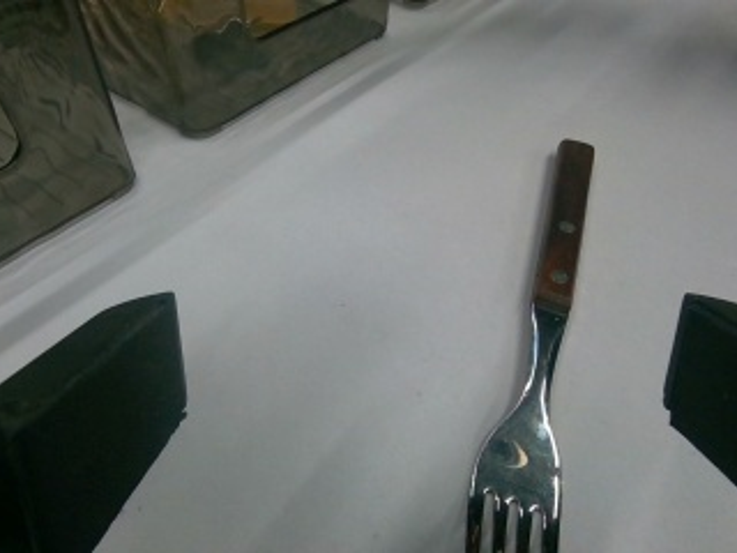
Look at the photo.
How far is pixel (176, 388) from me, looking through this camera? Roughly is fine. I'd say 0.08 m.
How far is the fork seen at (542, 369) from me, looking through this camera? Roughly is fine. I'd say 0.16 m.
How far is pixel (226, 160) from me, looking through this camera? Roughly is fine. I'd say 0.21 m.
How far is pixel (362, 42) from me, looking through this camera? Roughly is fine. I'd say 0.28 m.
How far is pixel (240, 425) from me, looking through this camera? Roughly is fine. I'd say 0.14 m.
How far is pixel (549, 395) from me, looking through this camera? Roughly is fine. I'd say 0.15 m.
